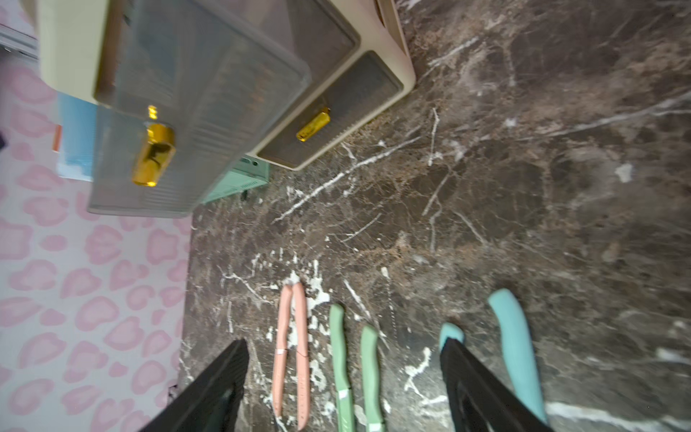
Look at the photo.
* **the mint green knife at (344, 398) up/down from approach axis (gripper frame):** down: 20 cm
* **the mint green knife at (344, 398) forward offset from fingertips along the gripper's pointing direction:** 10 cm
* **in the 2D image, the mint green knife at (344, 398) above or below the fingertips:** below
